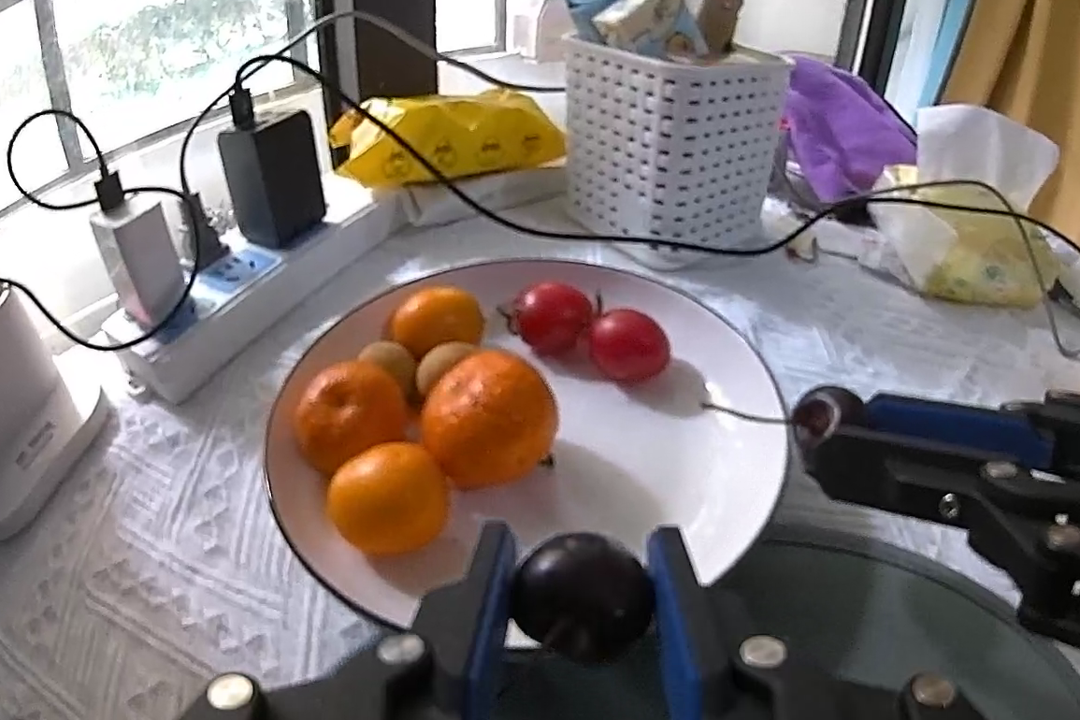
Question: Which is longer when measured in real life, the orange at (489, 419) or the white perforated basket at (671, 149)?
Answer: The white perforated basket

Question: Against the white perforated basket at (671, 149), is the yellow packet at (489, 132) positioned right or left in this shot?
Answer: Left

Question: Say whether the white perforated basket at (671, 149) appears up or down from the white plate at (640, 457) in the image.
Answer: Up

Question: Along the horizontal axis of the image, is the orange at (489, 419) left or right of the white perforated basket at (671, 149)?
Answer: Left

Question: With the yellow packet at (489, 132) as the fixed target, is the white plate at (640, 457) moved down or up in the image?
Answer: Up

